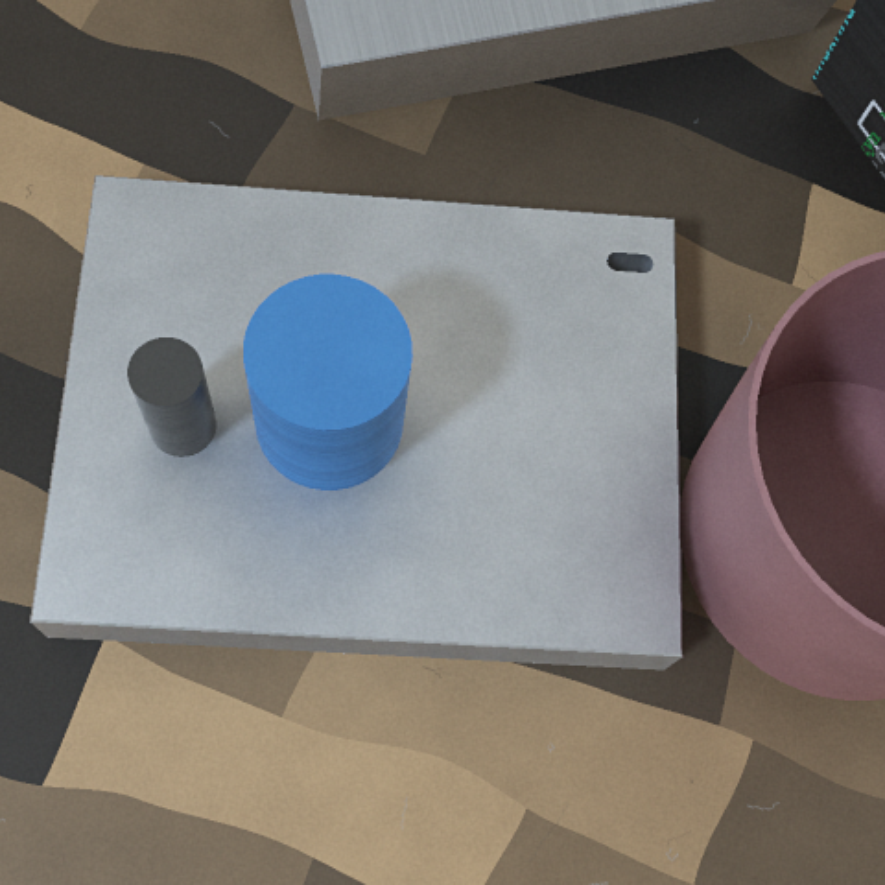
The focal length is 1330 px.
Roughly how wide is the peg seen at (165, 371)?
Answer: 1.5 centimeters
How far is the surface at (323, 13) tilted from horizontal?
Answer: 10°
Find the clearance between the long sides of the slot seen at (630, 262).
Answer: 0.5 centimeters
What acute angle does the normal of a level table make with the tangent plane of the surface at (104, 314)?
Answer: 90°
